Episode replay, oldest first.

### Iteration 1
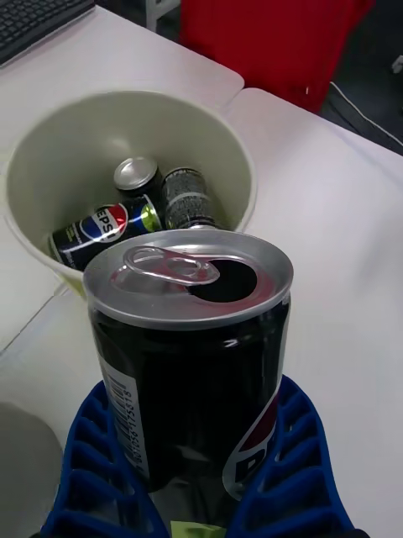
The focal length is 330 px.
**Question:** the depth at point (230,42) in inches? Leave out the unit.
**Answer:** 26.4

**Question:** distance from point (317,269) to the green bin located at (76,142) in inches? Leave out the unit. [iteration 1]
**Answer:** 14.7


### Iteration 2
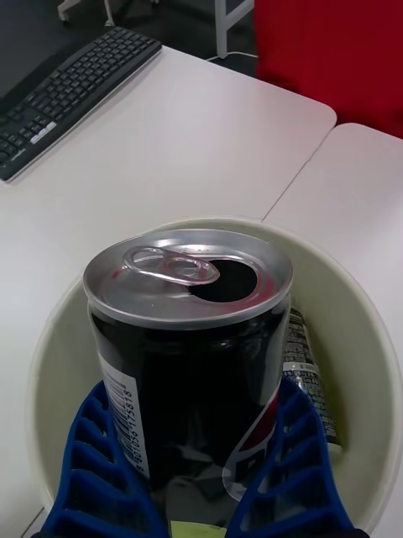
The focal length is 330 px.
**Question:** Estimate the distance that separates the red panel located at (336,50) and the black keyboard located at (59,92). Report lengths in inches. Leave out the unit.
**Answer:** 19.9

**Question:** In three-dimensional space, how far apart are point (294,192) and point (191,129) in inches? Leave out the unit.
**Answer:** 8.8

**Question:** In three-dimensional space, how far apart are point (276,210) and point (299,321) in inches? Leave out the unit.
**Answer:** 10.8

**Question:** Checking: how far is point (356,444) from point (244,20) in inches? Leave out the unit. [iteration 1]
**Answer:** 29.0

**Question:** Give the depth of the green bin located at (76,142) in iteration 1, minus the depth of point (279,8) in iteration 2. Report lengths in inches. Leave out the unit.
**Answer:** -7.4

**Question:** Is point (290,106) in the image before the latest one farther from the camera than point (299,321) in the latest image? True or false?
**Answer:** true

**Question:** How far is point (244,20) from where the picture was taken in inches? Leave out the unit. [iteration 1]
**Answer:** 24.7

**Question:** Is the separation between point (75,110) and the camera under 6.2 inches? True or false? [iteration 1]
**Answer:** false

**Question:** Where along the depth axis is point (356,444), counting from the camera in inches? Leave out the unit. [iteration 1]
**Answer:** 15.8

